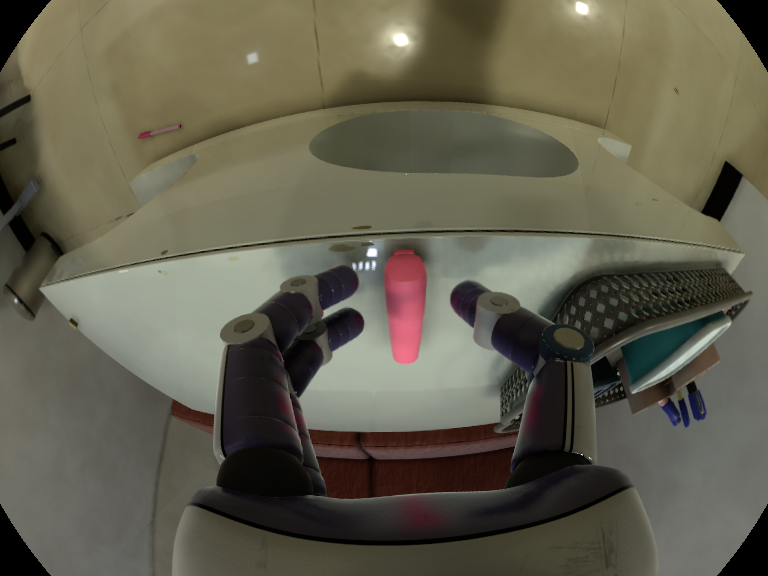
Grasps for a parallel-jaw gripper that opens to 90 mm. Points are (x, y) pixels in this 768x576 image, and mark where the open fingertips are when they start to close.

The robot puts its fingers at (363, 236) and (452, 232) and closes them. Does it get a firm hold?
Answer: No

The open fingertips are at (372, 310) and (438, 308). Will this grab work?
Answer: Yes

